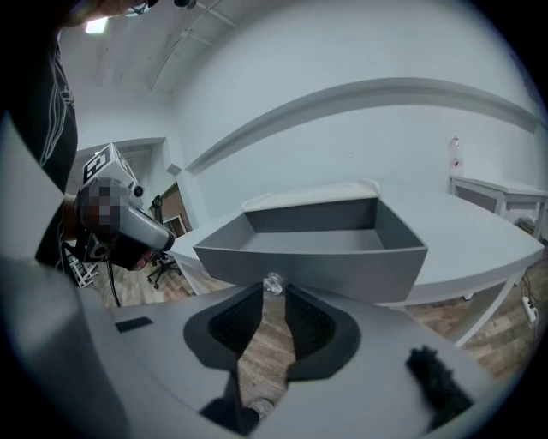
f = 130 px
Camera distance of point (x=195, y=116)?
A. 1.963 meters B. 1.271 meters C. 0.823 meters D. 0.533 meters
B.
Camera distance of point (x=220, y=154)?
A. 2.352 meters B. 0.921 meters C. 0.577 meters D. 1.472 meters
D.
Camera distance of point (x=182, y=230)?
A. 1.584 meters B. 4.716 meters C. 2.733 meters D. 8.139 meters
C.
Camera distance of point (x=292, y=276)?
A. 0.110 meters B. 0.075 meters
A.
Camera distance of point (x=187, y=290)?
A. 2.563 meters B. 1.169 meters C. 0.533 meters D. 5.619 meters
B.
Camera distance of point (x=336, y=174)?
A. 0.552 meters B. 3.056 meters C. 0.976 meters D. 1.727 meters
C.
